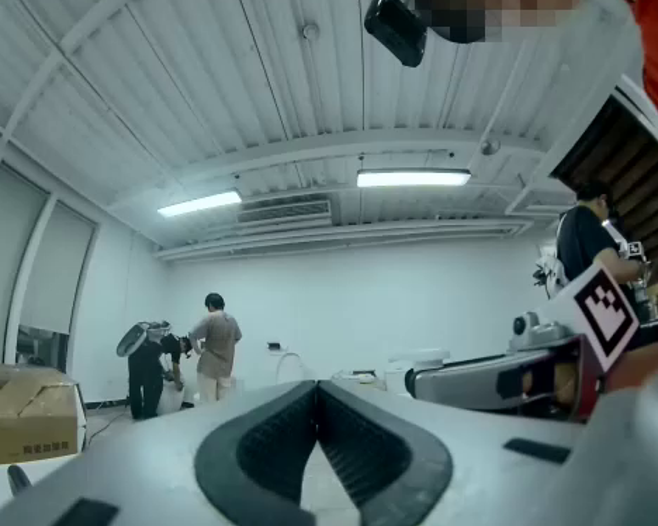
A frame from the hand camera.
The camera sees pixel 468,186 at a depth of 2.5 meters.
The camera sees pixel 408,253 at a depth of 3.2 meters.
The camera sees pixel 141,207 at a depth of 2.4 meters.
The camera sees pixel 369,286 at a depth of 3.1 meters.
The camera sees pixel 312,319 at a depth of 3.0 meters.
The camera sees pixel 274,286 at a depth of 3.2 meters.
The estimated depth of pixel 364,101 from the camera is 1.6 meters.
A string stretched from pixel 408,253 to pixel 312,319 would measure 1.8 meters.
